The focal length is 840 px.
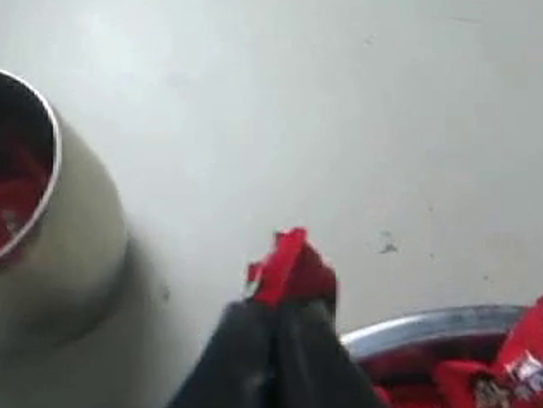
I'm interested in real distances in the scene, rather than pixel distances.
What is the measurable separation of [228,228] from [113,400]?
6.7 cm

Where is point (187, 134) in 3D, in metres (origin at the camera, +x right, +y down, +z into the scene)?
(-0.032, -0.026, 0.317)

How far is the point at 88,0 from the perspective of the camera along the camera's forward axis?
35.1 centimetres

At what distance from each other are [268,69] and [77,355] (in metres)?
0.13

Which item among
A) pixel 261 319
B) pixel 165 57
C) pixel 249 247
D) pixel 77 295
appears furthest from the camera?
pixel 165 57

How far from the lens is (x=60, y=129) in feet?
0.76

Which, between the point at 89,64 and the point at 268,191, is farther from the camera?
the point at 89,64

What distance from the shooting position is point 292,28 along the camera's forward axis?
0.33 metres

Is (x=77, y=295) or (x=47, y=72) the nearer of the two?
(x=77, y=295)

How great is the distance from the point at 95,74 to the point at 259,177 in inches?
3.29

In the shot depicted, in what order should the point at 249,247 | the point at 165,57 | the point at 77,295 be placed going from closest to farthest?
the point at 77,295, the point at 249,247, the point at 165,57

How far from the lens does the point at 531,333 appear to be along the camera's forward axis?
225 millimetres

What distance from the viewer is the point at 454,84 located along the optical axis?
1.022ft

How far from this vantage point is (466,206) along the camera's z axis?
0.956 feet

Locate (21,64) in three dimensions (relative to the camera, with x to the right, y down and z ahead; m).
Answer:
(-0.102, -0.057, 0.341)

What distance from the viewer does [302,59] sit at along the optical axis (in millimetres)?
325

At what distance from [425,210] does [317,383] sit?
206mm

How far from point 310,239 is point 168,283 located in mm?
51

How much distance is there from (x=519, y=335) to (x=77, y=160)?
0.13m

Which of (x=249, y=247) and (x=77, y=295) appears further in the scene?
(x=249, y=247)

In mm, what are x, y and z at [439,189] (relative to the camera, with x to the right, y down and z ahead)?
(59, -5, 295)

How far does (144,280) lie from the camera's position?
11.59 inches

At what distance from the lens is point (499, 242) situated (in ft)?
0.93
